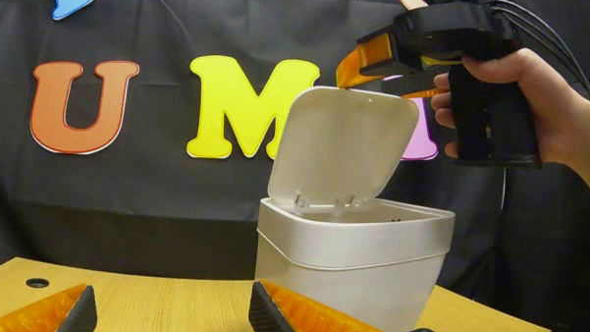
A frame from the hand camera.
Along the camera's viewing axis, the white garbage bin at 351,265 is 24.8 centimeters out.
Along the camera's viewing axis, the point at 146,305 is 49.2 centimeters out.
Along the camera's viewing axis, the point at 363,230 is 24.8 centimeters out.
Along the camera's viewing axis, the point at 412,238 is 26.6 centimeters out.
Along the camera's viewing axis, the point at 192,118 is 69.1 centimeters out.
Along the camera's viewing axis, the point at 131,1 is 65.1 centimeters out.
